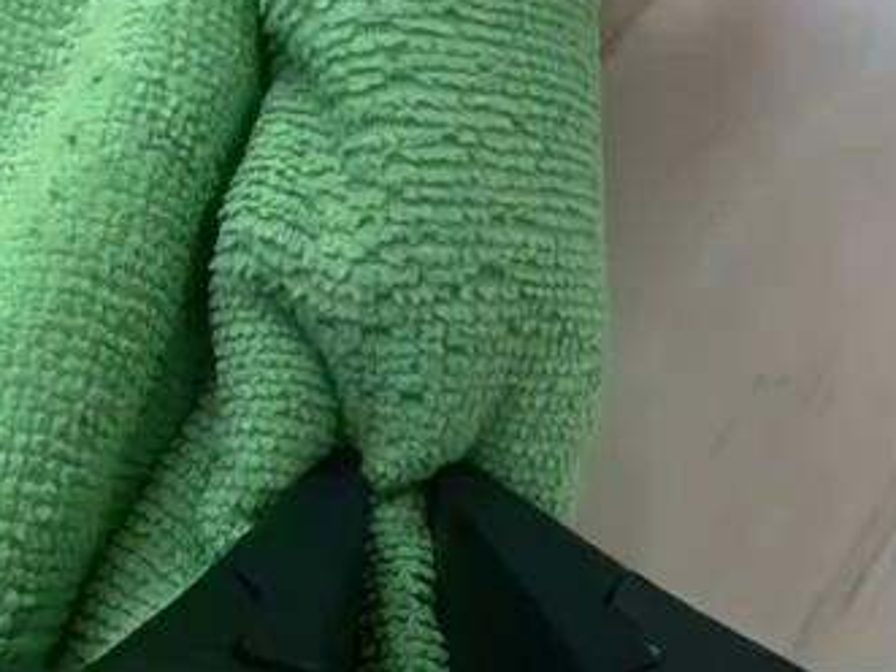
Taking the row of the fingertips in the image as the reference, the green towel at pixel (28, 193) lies above it.
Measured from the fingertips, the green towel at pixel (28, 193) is 6 cm away.
